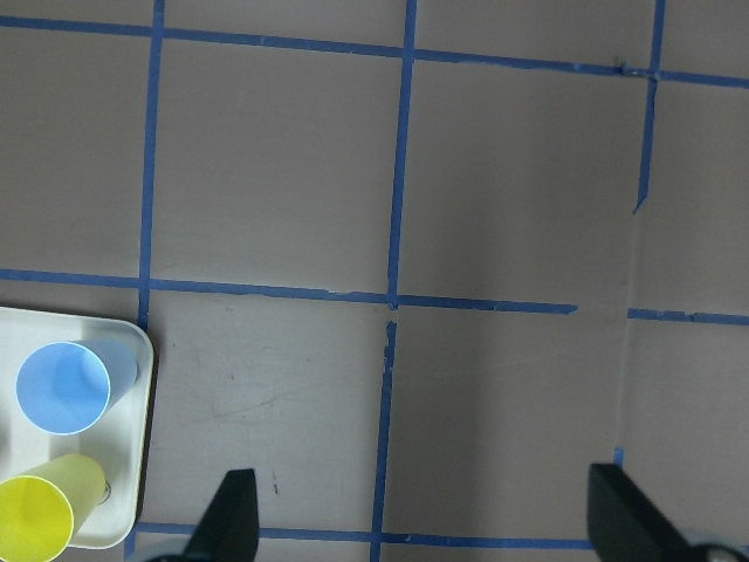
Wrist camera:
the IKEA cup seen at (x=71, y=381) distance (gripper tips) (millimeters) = 423
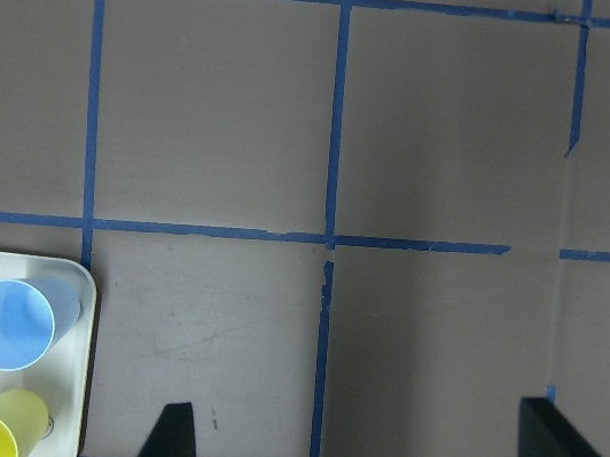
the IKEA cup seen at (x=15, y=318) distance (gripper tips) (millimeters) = 417
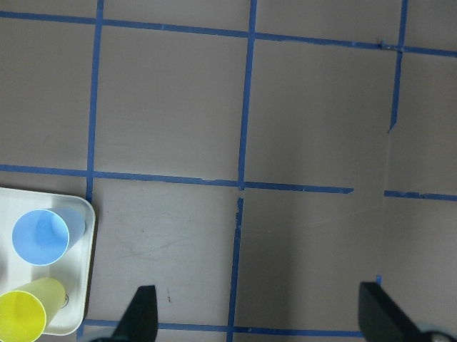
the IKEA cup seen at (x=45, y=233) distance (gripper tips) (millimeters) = 414
